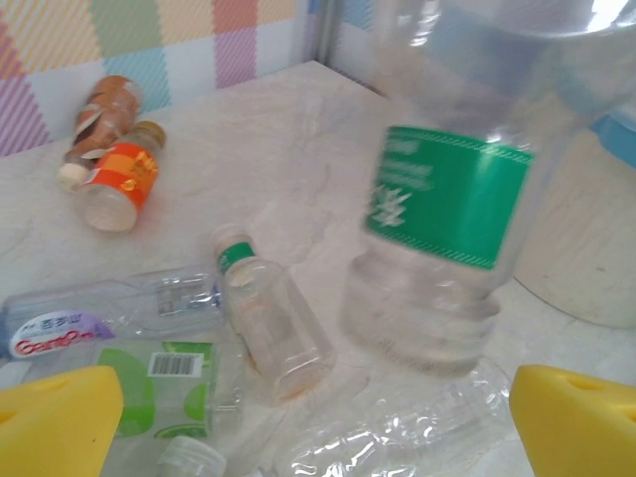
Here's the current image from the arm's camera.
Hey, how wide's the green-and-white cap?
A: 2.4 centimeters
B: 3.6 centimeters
B: 3.6 centimeters
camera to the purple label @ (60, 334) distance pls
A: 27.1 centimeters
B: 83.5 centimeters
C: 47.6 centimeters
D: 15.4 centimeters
A: 27.1 centimeters
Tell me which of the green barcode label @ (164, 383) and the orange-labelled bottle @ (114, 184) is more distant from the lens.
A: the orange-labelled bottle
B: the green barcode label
A: the orange-labelled bottle
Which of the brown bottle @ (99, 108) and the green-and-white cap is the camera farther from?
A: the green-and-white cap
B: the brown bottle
B: the brown bottle
